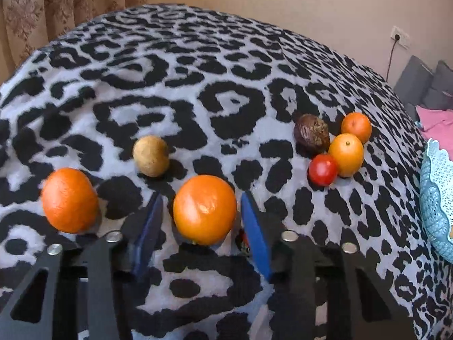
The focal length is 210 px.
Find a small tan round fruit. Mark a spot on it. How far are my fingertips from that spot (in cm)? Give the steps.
Where the fingertips would meet: pixel (200, 197), depth ≈ 13.1 cm
Small tan round fruit: pixel (150, 151), depth ≈ 13.2 cm
Forward = object depth - fingertip depth = 13.2 - 13.1 = 0.1 cm
Right of the fingertips ≈ -3.3 cm
Down from the fingertips ≈ -3.0 cm
Distance = sqrt(forward^2 + right^2 + down^2) = sqrt(0.1^2 + (-3.3)^2 + (-3.0)^2) = 4.5 cm
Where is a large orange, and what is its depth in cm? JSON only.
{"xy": [345, 147], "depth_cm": 14.9}
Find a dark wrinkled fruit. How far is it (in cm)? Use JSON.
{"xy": [311, 134], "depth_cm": 17.4}
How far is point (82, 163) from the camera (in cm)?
13.8
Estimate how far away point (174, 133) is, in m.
0.170
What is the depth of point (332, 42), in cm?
91.5
